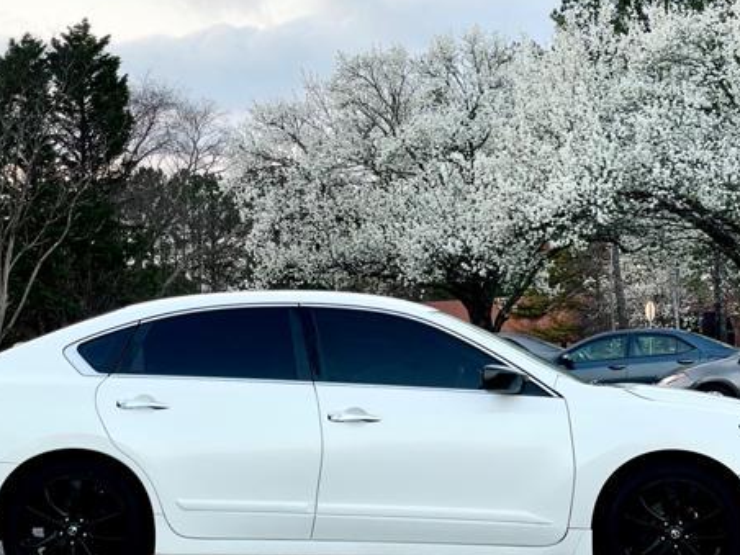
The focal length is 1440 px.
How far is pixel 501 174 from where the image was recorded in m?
42.4

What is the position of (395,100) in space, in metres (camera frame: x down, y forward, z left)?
(-6.40, 52.13, -0.92)

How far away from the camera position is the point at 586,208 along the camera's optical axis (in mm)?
36302

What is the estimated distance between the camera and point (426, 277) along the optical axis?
47344 mm

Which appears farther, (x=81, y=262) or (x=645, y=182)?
(x=81, y=262)

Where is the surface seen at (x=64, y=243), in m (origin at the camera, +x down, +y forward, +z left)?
(-1.25, 52.51, 11.14)

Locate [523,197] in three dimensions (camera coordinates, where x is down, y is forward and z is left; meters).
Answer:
(-2.25, 40.37, -4.28)

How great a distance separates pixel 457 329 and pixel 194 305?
1.36 meters

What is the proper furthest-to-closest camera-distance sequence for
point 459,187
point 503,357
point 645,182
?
point 459,187 > point 645,182 > point 503,357

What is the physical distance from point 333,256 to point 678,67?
15265 mm

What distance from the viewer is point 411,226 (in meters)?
47.0

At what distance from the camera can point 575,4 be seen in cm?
4815

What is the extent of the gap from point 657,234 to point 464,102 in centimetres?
1165

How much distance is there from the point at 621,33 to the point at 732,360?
95.5 feet

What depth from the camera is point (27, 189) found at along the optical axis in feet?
143

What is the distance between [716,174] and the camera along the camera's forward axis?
3393 cm

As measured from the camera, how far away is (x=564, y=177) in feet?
117

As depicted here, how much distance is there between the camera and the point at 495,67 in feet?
166

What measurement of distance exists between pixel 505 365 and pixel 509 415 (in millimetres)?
271

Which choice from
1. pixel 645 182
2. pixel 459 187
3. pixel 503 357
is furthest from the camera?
pixel 459 187

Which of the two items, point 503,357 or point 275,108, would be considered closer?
point 503,357

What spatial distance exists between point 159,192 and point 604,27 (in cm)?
2207

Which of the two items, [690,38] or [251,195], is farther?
[251,195]
